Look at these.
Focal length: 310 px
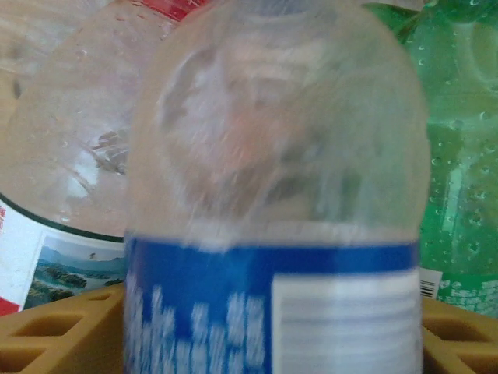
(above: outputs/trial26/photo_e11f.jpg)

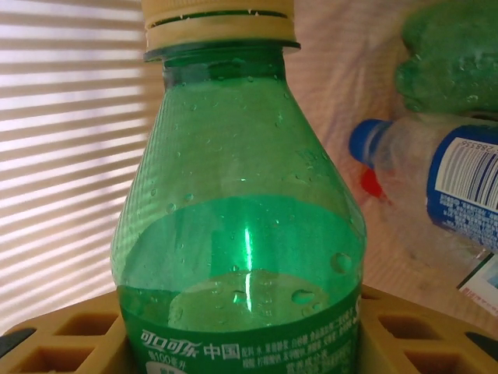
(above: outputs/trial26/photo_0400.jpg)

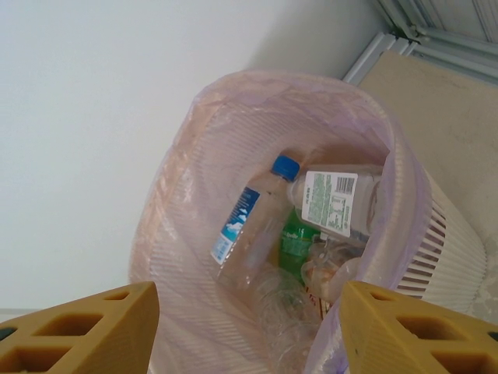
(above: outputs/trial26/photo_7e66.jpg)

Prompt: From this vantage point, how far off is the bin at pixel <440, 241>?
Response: 0.205 meters.

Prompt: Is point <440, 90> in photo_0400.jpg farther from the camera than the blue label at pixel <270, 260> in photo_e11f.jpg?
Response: Yes.

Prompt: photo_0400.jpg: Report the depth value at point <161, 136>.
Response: 0.062 meters.

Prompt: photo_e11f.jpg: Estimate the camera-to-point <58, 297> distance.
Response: 0.082 meters.

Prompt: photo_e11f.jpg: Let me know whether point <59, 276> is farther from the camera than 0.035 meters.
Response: Yes.

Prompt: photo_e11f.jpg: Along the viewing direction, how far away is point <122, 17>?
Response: 0.116 meters.

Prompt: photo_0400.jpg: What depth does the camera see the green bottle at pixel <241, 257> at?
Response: 0.052 meters.

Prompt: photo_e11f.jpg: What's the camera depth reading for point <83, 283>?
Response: 0.083 meters.

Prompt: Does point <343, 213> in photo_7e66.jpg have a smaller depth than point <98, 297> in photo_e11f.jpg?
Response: No.

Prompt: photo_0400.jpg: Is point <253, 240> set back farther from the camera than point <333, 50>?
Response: No.

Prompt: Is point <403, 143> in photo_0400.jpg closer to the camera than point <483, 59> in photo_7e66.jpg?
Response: Yes.

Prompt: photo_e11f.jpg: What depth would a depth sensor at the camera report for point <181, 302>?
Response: 0.050 meters.

